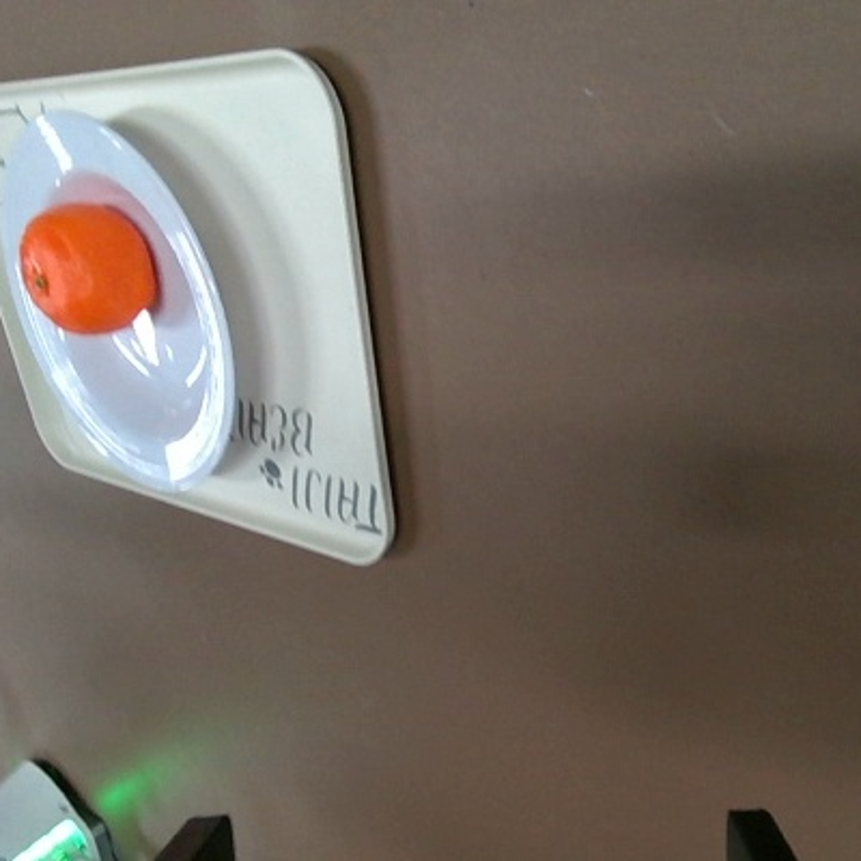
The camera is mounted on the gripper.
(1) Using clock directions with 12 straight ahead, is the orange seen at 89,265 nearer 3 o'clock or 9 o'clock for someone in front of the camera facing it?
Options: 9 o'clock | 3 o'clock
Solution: 3 o'clock
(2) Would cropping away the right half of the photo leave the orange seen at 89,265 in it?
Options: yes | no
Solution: yes
